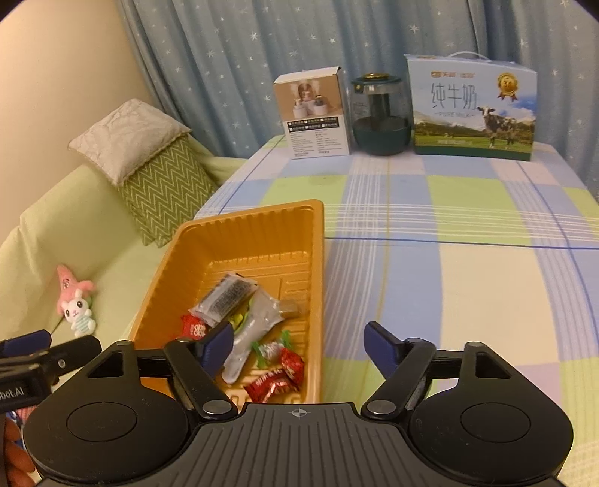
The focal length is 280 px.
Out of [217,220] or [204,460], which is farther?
[217,220]

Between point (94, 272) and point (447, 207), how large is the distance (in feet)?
4.477

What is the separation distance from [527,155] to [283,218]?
0.530 metres

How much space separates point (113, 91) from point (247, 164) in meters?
1.154

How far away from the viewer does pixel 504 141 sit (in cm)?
42.1

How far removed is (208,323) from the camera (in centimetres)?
30.5

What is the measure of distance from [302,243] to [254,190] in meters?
0.221

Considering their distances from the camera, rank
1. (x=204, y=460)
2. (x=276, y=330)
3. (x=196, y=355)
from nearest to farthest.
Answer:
(x=204, y=460)
(x=196, y=355)
(x=276, y=330)

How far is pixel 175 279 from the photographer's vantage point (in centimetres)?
34.5

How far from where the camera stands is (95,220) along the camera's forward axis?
0.992m

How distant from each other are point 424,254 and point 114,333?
3.256 ft

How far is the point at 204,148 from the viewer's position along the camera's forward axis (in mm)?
1339

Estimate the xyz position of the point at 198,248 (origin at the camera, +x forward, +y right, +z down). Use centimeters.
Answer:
(39.9, -14.9, -1.6)

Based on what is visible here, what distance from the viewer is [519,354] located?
0.208m

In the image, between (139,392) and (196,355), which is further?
(196,355)

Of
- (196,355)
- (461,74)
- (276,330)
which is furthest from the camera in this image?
(461,74)

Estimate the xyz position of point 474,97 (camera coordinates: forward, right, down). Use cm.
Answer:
(38.8, 33.2, -30.7)

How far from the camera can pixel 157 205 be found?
1.059 m

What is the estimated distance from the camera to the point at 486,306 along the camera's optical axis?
25.8 centimetres

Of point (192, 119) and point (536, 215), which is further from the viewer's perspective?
point (192, 119)

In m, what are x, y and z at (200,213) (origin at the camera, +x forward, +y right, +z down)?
(0.529, -0.194, -0.090)

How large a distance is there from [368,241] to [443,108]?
0.324 metres

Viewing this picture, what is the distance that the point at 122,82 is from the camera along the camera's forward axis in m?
1.072
